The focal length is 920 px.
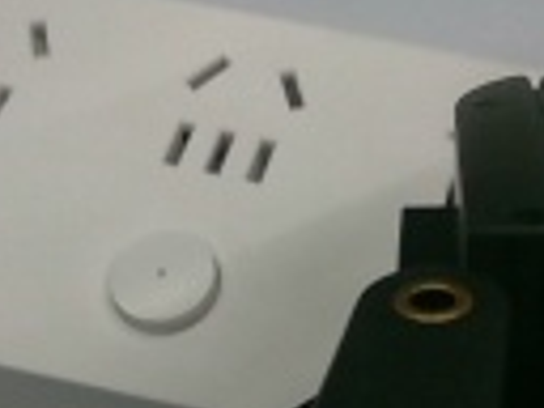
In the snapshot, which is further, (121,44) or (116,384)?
(121,44)

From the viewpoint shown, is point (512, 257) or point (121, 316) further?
point (121, 316)

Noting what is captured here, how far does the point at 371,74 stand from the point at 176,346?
53 mm

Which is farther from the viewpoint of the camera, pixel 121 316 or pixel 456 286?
pixel 121 316

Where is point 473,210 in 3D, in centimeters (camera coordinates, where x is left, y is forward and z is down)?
(-1.9, 8.3, 0.1)

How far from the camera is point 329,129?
0.143m

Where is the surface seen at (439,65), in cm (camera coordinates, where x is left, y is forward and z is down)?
(-2.8, 14.8, -2.2)

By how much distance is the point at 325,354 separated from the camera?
0.403ft

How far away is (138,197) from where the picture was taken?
0.140 metres

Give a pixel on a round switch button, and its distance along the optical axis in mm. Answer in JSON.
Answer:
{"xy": [163, 278], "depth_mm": 130}

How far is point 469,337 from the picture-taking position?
0.232 feet

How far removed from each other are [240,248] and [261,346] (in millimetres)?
15

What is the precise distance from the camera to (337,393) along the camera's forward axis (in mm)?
67

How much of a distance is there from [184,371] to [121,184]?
0.104 feet

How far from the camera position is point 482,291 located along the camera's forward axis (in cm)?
7.6

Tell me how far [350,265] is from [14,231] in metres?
0.047

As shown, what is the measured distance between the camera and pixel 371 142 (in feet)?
0.463

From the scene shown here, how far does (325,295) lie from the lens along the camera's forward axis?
0.419 feet
